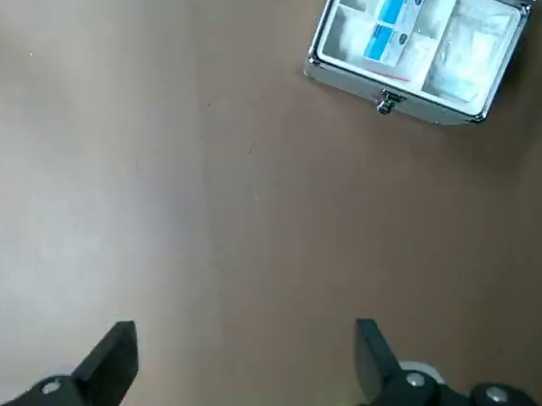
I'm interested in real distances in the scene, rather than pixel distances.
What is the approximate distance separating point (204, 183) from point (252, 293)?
8.14 inches

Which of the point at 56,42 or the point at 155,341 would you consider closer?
the point at 56,42

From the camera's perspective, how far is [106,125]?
0.614 meters

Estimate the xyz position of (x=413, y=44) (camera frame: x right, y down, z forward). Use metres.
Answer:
(0.188, -0.210, 0.487)

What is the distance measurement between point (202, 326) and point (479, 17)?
2.079 ft

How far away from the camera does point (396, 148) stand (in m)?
0.610

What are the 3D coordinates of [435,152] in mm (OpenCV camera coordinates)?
(269, -82, 610)

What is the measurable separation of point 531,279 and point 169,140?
0.657 metres

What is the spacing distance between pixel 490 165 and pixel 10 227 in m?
0.819

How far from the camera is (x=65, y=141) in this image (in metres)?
0.620

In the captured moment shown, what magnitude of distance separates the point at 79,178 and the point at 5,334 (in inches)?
12.74

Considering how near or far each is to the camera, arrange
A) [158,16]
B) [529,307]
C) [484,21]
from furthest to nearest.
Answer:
[529,307] → [158,16] → [484,21]

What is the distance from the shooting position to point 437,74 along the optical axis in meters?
0.501

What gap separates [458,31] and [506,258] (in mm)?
385

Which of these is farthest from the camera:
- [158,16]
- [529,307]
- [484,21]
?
[529,307]

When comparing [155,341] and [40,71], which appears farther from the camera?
[155,341]

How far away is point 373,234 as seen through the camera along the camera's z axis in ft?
2.081

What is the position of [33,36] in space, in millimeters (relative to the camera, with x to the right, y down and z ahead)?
(-384, -270, 594)

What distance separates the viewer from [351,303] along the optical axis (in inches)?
25.78

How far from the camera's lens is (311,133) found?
61.0 cm

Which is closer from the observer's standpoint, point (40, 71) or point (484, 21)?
point (484, 21)

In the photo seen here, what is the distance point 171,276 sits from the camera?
2.146 ft

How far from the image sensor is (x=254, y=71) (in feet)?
1.954
